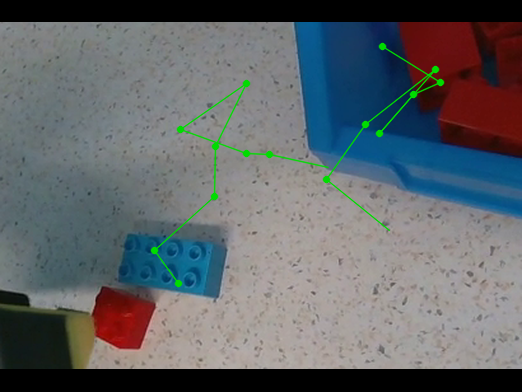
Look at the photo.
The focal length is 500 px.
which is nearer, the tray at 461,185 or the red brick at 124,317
The tray.
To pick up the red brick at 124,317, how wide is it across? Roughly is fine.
About 4cm.
